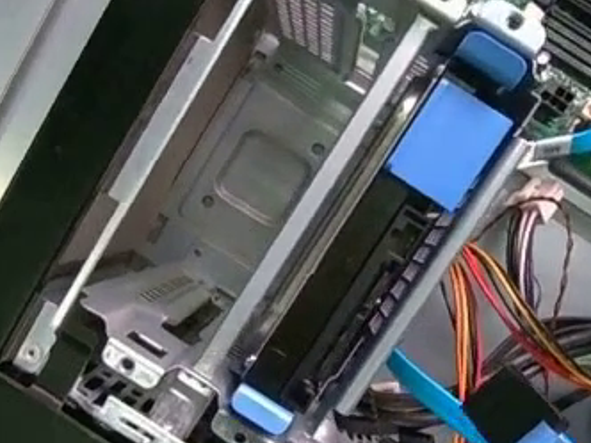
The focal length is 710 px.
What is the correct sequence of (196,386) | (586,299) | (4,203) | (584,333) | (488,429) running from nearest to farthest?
1. (488,429)
2. (4,203)
3. (196,386)
4. (584,333)
5. (586,299)

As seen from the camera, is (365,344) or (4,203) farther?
(365,344)

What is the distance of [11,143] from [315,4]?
7.26 inches

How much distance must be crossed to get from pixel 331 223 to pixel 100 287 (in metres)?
0.076

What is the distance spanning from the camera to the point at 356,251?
0.617ft

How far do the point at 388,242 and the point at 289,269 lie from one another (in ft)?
0.090

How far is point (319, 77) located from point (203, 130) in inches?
2.32

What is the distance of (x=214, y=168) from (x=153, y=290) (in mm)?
102

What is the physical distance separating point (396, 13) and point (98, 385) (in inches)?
5.12

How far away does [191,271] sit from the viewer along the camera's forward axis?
334mm

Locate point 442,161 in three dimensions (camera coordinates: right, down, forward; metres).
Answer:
(0.037, -0.015, 0.182)

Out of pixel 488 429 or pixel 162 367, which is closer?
pixel 488 429

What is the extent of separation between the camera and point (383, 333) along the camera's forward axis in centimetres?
19.4

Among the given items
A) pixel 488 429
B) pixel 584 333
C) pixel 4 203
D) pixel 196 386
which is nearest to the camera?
pixel 488 429

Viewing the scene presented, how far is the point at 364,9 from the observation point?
219mm

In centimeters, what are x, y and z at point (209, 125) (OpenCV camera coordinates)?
(-4.1, -4.5, 34.1)

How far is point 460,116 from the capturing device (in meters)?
0.182

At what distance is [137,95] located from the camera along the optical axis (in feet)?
0.554

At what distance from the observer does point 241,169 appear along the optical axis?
34.3 centimetres

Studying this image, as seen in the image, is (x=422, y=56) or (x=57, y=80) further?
(x=57, y=80)

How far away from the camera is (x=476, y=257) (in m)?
0.280

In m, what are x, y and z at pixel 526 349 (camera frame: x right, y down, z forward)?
(0.086, 0.048, 0.266)

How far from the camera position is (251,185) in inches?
13.51
